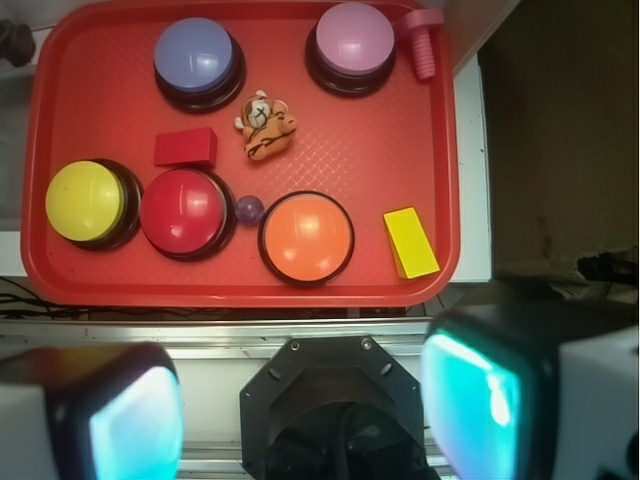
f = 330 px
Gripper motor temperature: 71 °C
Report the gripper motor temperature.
71 °C

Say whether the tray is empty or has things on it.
The tray has several things on it.

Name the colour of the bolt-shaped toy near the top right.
Pink

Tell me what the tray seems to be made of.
The tray seems to be made of plastic.

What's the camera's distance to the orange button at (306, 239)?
Approximately 269 mm.

